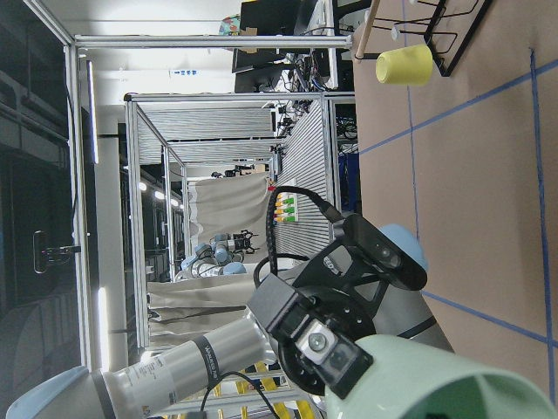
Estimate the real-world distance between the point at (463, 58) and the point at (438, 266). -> Roughly 443 mm.
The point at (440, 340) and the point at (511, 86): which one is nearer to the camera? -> It's the point at (440, 340).
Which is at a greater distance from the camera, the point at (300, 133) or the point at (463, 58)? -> The point at (300, 133) is the more distant one.
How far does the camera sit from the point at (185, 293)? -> I'd estimate 1837 mm.
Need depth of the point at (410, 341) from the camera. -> About 209 mm.
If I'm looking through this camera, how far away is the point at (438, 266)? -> 913 mm or so.
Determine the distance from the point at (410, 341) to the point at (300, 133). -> Around 2433 mm.
